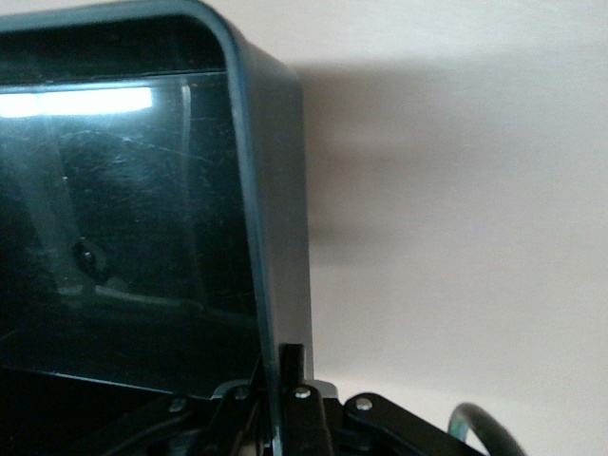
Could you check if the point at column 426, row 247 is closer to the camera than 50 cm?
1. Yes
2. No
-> 1. Yes
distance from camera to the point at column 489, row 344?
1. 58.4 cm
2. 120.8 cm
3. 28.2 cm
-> 3. 28.2 cm
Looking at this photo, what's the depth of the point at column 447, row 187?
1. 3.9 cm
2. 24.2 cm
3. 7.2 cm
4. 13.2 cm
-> 2. 24.2 cm
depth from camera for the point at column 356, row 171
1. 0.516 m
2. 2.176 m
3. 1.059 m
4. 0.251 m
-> 4. 0.251 m
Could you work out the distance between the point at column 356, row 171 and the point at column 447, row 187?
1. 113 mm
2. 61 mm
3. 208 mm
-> 2. 61 mm
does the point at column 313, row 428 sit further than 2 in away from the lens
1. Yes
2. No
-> 1. Yes
